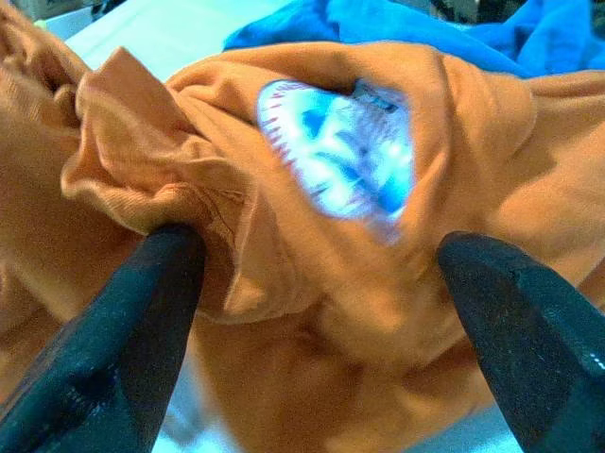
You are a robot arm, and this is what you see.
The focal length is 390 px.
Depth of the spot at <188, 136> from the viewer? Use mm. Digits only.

104

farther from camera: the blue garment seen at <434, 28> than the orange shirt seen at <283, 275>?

Yes.

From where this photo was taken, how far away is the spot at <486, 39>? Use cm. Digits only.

23.9

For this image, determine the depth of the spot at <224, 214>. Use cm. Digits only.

9.6

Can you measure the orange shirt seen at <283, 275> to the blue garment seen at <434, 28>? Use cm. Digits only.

18.2

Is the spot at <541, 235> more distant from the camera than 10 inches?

No.

